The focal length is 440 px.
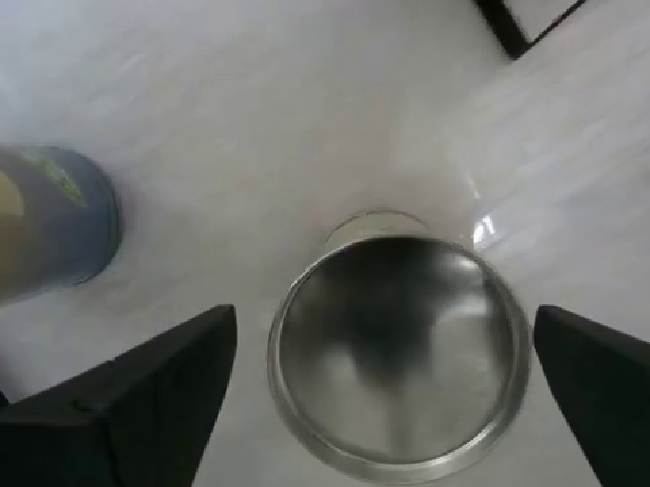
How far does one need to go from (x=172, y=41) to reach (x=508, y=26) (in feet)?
0.484

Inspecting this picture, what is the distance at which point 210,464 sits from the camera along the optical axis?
22.2 centimetres

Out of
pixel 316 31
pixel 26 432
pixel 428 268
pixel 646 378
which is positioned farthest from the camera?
pixel 316 31

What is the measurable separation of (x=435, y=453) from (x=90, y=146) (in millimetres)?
194

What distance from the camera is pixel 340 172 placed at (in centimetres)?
19.9

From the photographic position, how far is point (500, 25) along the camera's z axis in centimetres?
18.5

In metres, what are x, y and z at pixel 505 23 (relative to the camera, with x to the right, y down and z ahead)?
(0.078, -0.095, 0.185)

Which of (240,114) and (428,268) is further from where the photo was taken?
(240,114)

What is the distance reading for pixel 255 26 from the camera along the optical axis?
195mm

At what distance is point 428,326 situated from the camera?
0.357ft

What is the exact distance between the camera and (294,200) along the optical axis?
203 millimetres

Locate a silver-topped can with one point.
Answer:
(394,355)

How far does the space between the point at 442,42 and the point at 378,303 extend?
136 mm

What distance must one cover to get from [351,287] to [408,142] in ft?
0.352

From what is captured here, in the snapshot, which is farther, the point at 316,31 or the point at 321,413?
the point at 316,31

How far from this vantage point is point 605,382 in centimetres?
7.8

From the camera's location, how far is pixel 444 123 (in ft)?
0.634

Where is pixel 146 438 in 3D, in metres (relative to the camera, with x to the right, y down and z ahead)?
(-0.028, 0.030, 0.069)
